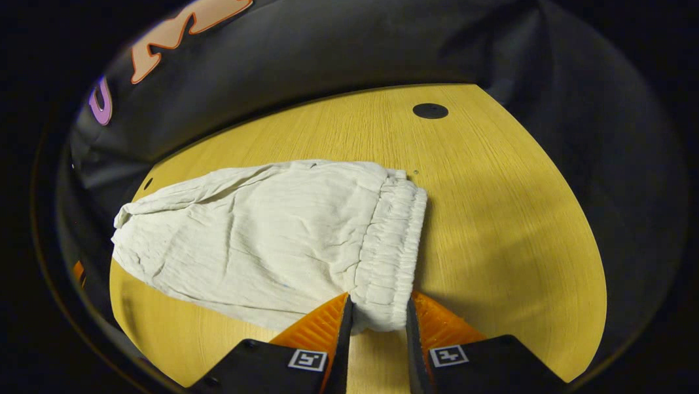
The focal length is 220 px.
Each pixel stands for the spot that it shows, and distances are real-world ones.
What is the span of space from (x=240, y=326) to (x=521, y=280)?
0.244m

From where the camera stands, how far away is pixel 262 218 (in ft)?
0.628

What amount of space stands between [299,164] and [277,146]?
0.113m

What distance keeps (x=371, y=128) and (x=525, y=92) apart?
1.356 feet

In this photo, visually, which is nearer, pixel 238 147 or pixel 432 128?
pixel 432 128

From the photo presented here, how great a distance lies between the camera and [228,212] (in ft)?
0.684

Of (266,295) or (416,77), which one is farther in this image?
(416,77)

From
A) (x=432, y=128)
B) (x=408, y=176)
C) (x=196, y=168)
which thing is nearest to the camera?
(x=408, y=176)

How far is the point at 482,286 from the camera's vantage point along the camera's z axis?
0.393 ft

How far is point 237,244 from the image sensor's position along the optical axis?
7.02 inches

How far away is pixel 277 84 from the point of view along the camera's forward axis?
34.7 cm

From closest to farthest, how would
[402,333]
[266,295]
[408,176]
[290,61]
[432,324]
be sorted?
[432,324], [402,333], [266,295], [408,176], [290,61]

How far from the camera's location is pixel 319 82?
0.351 metres

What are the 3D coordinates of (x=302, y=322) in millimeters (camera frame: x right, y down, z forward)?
(-28, 75, 93)

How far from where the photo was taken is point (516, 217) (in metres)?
0.143

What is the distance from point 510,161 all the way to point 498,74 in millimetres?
306

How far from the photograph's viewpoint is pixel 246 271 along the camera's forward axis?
0.524 ft

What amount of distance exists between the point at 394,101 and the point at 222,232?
0.325 metres

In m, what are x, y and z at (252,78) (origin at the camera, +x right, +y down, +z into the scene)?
(-0.202, -0.268, 0.328)

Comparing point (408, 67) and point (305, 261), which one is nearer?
point (305, 261)

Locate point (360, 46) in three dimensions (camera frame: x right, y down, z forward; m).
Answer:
(0.008, -0.300, 0.284)

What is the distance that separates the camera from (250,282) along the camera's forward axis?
153 mm

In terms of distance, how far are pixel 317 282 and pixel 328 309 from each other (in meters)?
0.034
